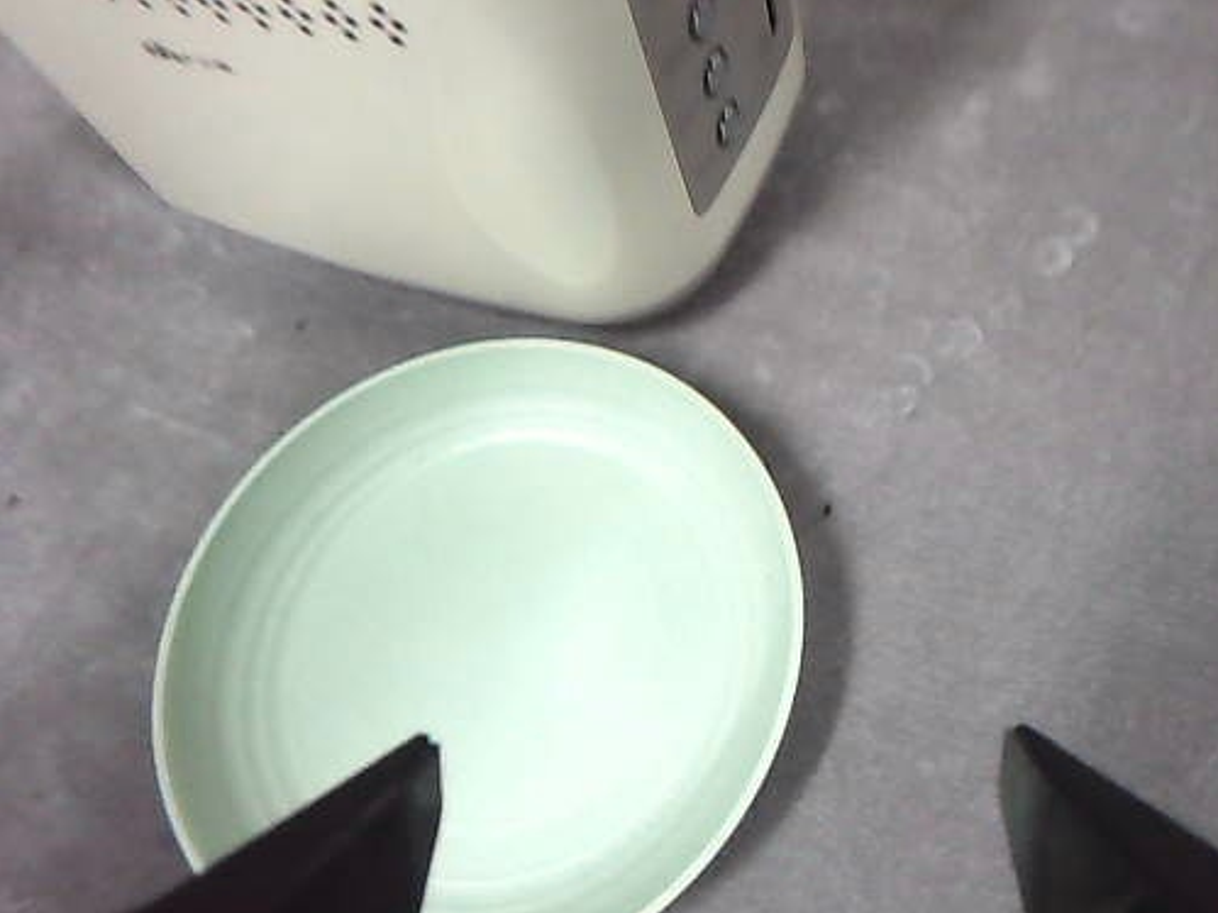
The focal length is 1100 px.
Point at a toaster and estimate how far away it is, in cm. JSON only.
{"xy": [411, 118], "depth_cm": 29.2}
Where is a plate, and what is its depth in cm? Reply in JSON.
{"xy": [484, 628], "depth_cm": 35.0}
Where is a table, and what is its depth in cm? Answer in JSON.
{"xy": [1141, 286], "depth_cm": 36.2}
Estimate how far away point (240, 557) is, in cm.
35.5
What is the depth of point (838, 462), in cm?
35.6
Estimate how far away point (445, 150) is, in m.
0.301
